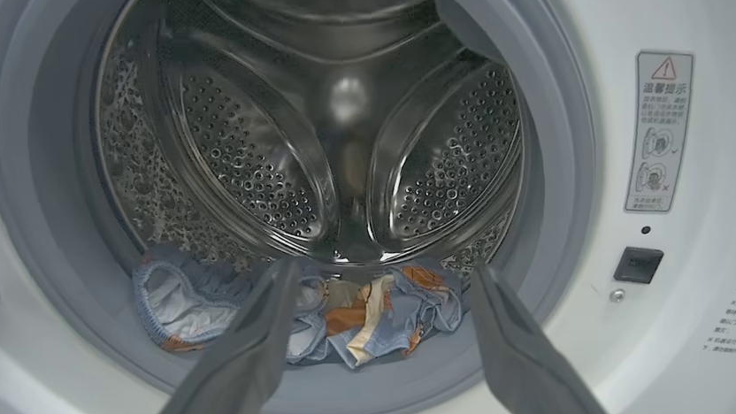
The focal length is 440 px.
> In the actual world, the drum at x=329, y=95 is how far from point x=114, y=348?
14 inches
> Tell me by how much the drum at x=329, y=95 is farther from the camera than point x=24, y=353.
9 inches
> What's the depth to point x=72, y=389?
12 inches
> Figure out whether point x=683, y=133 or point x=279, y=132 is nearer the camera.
Point x=683, y=133
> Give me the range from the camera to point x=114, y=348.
12 inches
